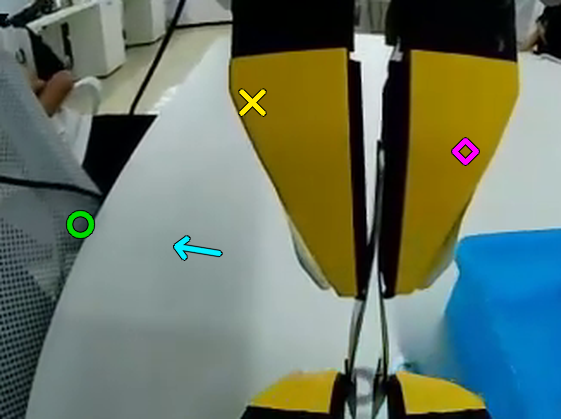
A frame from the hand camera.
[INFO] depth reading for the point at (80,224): 25.5 cm.
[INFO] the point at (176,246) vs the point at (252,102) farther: The point at (176,246).
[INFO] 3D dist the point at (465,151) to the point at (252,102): 3.8 cm.
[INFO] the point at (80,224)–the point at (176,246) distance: 9.2 cm.
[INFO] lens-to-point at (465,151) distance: 5.6 cm.
